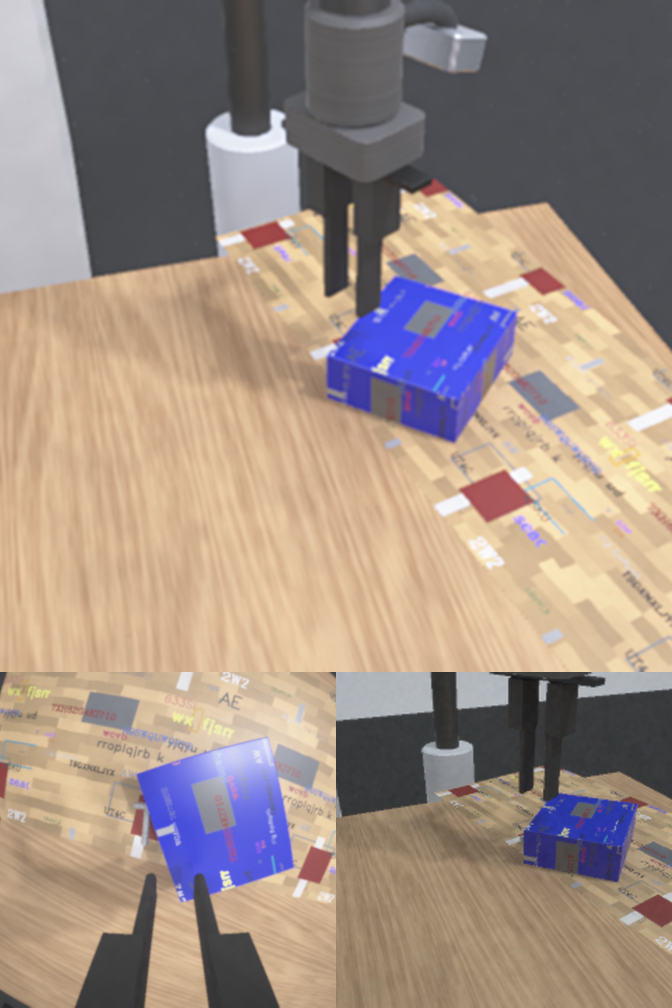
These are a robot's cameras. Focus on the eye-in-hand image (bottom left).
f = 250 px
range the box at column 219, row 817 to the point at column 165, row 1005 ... 0.283 m
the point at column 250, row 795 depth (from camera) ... 0.172 m
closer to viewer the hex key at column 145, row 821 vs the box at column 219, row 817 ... The box
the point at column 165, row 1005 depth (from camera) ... 0.299 m
